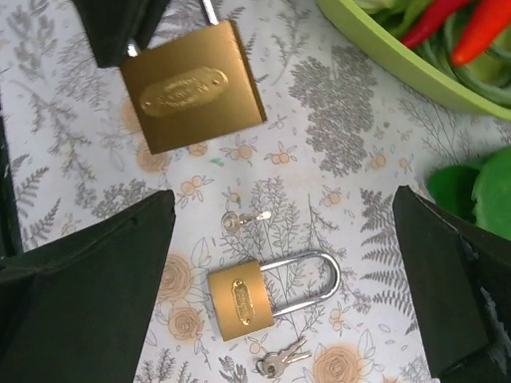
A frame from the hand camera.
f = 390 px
1. Compared with the jaws, is the thin metal key on the left or the right?
left
2. Is my end effector aligned on the padlock at (x=191, y=88) inside 2 centimeters?
no
3. Should the jaws be shifted right to match up with the thin steel shackle at (x=313, y=253)?
yes
